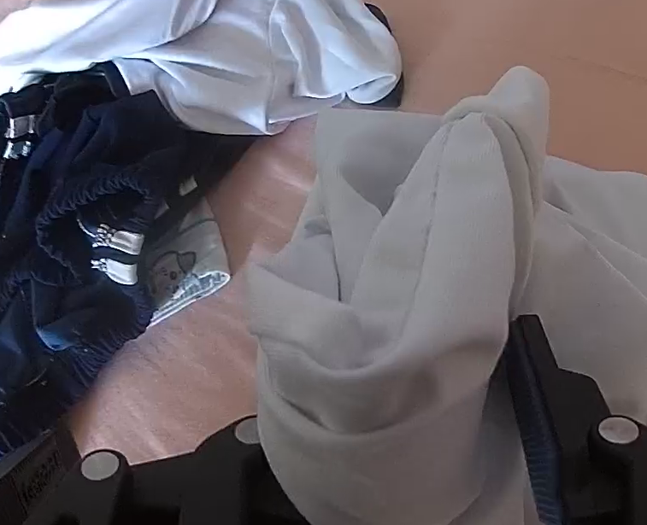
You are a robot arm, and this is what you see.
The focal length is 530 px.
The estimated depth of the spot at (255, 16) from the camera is 28.2 cm.
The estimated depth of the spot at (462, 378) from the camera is 8.3 cm.
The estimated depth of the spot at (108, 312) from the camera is 25.4 cm.
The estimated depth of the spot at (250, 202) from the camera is 27.6 cm.
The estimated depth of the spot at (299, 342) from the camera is 8.2 cm.
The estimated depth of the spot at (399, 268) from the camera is 9.2 cm.
